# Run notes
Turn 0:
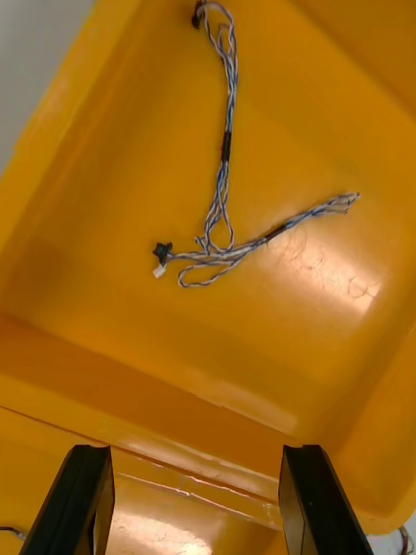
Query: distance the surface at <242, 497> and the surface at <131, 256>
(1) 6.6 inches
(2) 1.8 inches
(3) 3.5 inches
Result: 1
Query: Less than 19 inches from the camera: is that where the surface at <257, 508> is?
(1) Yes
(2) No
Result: 1
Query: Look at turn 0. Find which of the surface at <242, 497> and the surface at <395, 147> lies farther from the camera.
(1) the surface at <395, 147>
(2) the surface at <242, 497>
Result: 1
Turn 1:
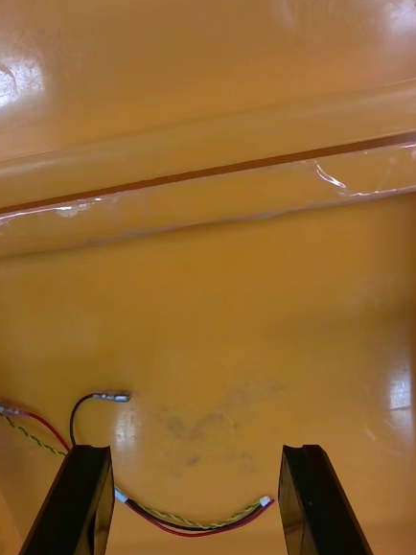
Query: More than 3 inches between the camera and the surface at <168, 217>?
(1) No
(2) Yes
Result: 2
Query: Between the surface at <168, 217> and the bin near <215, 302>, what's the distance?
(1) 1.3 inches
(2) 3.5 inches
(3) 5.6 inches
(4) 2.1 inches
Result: 2
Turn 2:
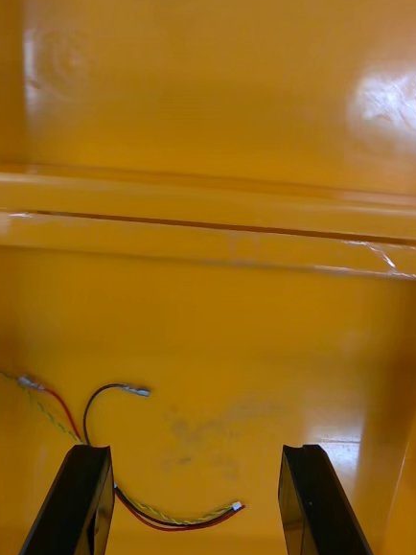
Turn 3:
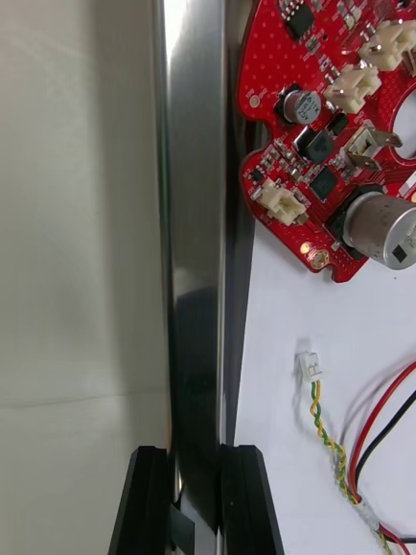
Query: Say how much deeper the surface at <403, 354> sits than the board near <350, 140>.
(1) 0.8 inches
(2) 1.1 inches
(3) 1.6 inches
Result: 3
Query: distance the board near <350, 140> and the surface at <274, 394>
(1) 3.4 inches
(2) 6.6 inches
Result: 1
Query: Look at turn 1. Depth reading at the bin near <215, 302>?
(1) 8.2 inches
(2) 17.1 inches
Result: 1
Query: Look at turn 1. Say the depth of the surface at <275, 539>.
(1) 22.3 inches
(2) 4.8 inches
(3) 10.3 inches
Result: 3
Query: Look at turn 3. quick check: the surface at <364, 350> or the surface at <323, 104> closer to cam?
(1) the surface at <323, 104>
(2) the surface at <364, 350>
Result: 1
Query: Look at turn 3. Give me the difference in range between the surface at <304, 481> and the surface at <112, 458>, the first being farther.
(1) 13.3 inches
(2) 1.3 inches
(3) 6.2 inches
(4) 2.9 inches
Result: 2
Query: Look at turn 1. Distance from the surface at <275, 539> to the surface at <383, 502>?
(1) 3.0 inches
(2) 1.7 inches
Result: 1
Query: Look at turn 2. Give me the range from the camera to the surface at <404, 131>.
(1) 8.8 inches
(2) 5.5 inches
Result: 1
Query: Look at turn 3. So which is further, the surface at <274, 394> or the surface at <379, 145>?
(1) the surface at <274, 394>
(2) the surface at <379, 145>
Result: 1
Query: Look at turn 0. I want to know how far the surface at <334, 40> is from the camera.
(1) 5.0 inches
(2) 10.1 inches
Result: 2
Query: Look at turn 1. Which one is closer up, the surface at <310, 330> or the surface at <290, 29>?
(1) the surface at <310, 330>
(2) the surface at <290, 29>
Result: 2
